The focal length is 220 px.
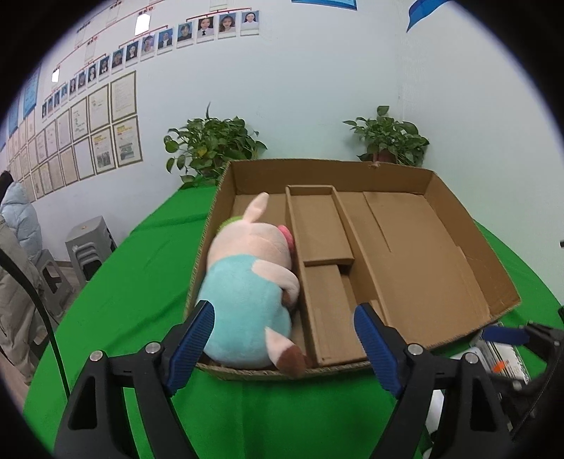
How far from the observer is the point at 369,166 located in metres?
0.401

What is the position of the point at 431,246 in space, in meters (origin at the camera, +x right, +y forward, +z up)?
(0.268, 0.333, -0.010)

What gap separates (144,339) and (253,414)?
0.183 m

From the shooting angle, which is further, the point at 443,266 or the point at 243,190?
the point at 243,190

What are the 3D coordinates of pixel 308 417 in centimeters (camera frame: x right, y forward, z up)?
(2.5, 16.9, -17.7)

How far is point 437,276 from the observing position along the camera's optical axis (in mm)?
286

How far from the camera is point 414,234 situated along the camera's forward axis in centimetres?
35.2

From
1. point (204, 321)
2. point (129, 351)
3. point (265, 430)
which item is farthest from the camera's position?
point (129, 351)

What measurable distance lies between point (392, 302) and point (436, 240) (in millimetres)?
189

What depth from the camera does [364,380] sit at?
199 mm

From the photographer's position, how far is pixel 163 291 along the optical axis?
0.326 meters

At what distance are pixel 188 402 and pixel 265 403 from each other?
0.285 feet

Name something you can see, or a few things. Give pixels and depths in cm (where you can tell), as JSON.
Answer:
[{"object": "shallow cardboard box", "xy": [469, 226], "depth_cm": 30.6}, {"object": "small labelled packet", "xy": [504, 357]}, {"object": "plush pig", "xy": [252, 282]}]

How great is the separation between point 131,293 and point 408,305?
0.444 m

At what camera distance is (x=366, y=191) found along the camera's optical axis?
43.4 centimetres

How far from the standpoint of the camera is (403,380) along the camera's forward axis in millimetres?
57

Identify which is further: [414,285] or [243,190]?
[243,190]

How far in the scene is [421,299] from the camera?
259 mm
